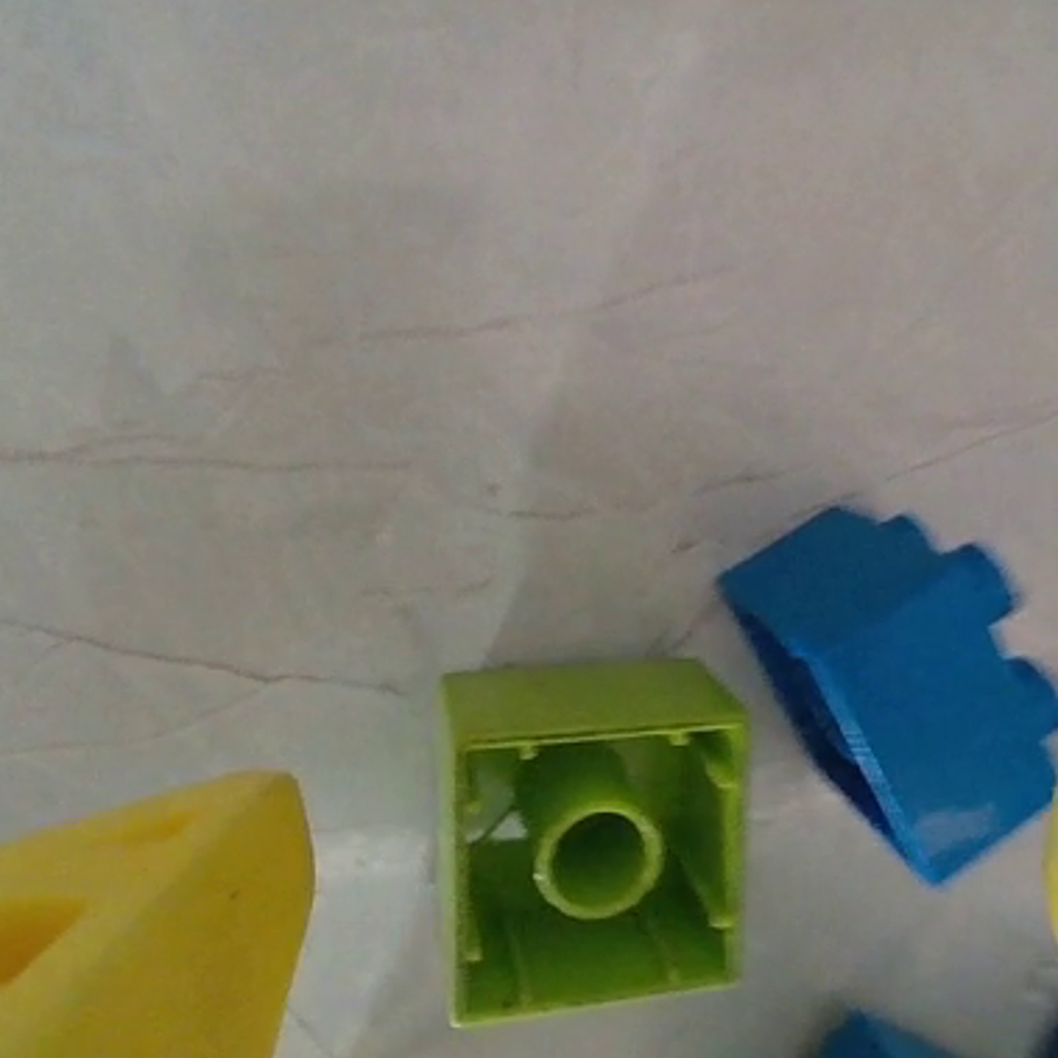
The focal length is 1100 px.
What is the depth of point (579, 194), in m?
0.13
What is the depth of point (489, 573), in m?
0.13
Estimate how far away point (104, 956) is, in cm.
6.2
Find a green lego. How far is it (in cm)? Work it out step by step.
Pixel: (593, 780)
Edge pixels: (588, 666), (603, 1001)
Size in the image = sqrt((603 - 588)**2 + (1001 - 666)**2) = 335 px
Actual size ~ 3.5 cm
Distance = focal length * actual size / size in the image = 1100 * 3.5 / 335 = 11.5 cm
